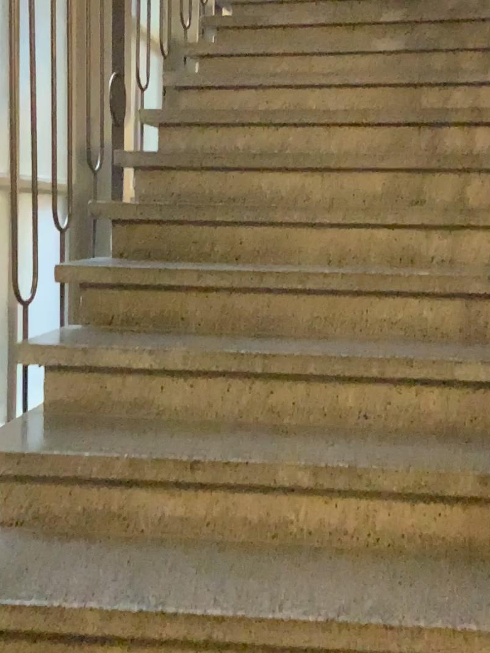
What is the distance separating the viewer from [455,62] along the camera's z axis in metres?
3.66

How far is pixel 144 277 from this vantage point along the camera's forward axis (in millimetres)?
2533

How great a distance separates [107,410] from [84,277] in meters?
0.52

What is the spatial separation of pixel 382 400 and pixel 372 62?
202 cm

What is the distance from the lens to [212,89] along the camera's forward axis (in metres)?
3.54

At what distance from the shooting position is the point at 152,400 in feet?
7.01

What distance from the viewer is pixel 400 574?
1757mm

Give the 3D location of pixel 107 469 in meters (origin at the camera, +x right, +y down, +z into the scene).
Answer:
(-0.27, 0.28, 1.91)

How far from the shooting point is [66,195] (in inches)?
101

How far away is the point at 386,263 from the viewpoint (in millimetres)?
2519

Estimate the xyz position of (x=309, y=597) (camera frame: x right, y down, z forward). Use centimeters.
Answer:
(11, 45, 165)

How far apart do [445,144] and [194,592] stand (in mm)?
1938

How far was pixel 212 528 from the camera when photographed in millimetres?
1880

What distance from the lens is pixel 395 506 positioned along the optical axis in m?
1.84

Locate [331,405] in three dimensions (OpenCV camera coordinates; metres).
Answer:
(0.19, 0.17, 2.09)

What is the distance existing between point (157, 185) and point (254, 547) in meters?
1.36

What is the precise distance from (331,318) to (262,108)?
4.32ft
